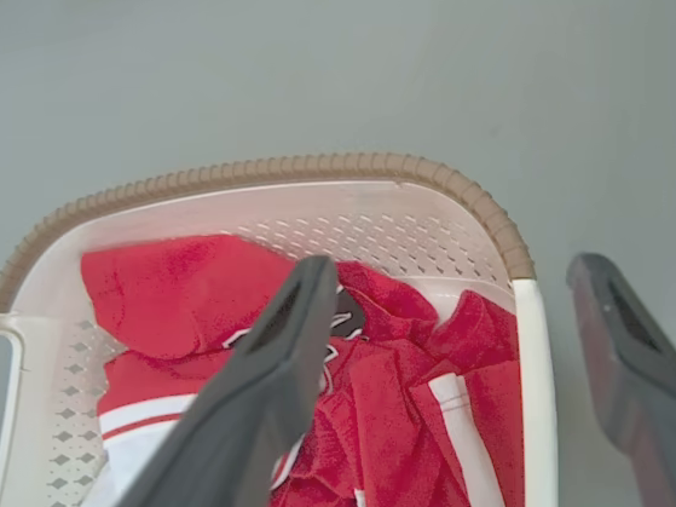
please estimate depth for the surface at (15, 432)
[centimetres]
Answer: 33.0 centimetres.
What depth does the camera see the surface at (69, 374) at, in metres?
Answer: 0.355 metres.
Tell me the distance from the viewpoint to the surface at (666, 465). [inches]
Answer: 2.6 inches.
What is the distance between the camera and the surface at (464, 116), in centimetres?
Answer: 38.1 centimetres.
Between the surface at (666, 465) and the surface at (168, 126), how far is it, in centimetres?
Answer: 49.8 centimetres.
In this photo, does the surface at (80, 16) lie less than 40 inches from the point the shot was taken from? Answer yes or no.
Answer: Yes.
